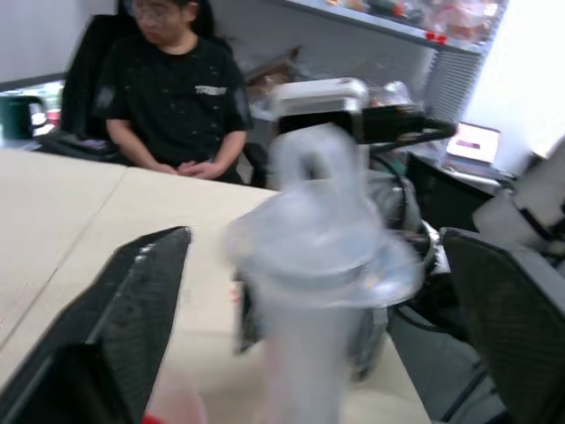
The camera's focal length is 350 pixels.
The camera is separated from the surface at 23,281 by 34.0 cm.
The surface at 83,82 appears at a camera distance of 102.9 cm.
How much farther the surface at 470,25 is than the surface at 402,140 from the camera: 109.5 cm.
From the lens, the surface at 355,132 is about 17.4 cm away.
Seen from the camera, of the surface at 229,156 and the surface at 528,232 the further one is the surface at 229,156.
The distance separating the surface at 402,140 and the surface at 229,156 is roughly 95.2 cm.
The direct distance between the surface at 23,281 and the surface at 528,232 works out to 47.7 cm.
